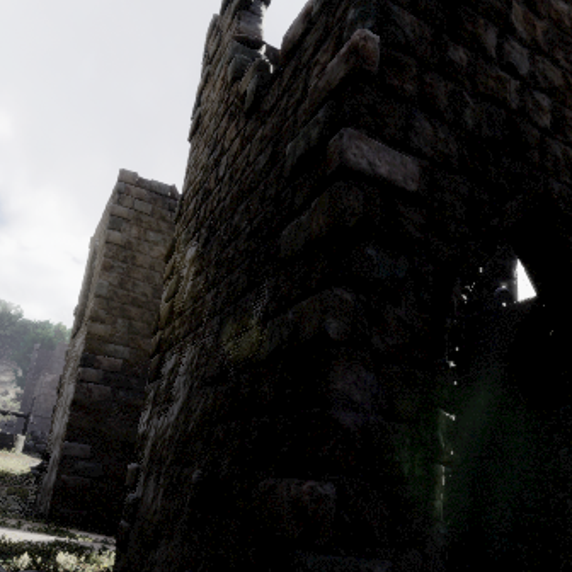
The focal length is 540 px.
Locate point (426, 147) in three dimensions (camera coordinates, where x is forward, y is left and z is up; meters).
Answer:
(4.47, -1.11, 1.05)

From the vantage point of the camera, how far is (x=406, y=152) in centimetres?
436

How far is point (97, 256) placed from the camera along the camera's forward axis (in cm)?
1792

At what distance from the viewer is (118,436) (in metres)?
14.9

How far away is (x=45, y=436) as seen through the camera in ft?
103

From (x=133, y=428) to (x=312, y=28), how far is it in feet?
40.9

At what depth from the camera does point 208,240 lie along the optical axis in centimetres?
733

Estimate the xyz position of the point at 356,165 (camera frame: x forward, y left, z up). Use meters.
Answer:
(4.05, -0.51, 0.82)

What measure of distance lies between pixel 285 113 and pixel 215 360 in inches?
101

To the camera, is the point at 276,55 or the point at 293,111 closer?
the point at 293,111

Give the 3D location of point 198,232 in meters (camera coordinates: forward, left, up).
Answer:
(8.02, 1.25, 0.71)

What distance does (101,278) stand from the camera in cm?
1603

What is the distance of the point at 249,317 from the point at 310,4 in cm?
315

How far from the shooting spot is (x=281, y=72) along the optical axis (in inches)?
243

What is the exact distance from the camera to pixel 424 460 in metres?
3.64

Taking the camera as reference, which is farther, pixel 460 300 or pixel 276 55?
pixel 276 55

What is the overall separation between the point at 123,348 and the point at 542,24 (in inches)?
514

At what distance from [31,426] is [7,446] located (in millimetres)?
19152

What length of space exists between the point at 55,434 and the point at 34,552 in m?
9.04

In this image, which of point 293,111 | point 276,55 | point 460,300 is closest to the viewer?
point 460,300

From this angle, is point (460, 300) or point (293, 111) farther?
point (293, 111)

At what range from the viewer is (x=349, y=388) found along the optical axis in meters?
3.53

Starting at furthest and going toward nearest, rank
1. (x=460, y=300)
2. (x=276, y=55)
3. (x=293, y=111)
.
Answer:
(x=276, y=55) > (x=293, y=111) > (x=460, y=300)
